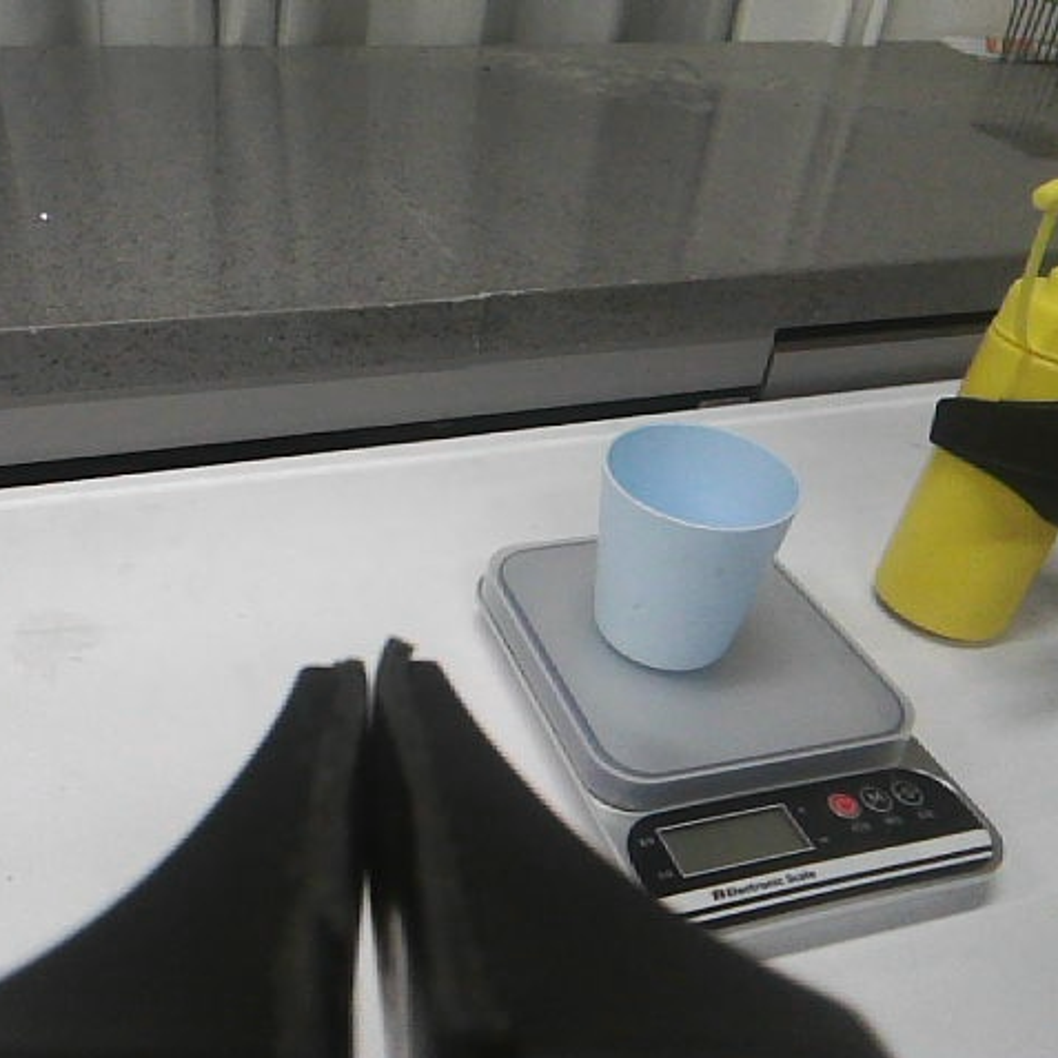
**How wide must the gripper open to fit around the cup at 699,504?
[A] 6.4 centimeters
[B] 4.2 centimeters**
[A]

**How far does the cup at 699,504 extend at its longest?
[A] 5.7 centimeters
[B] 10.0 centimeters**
[B]

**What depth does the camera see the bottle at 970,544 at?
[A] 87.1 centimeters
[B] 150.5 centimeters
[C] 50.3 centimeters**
[C]

